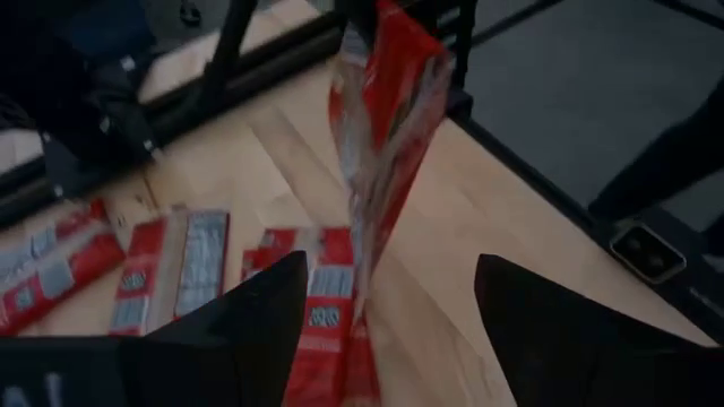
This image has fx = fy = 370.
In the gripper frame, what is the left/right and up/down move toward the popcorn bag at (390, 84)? Left by 0.002 m, up by 0.052 m
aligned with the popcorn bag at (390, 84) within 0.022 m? No
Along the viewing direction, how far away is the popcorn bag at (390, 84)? About 0.121 m
